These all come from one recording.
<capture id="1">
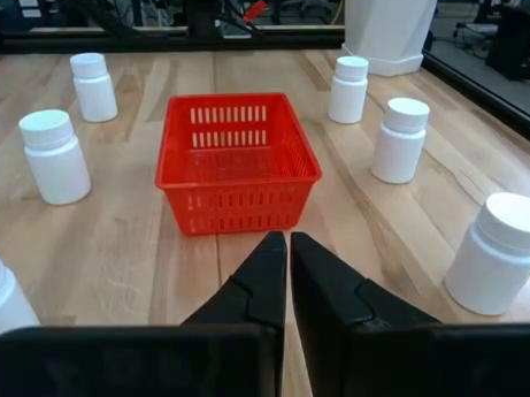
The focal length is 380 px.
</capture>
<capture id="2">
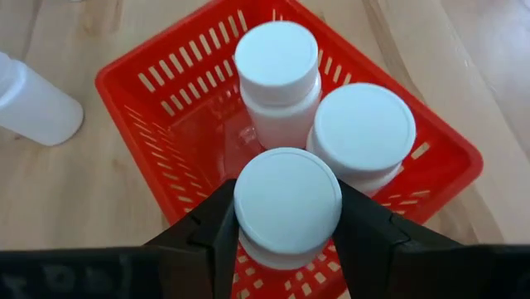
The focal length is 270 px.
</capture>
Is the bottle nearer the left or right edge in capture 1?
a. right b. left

b

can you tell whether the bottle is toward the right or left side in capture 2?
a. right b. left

b

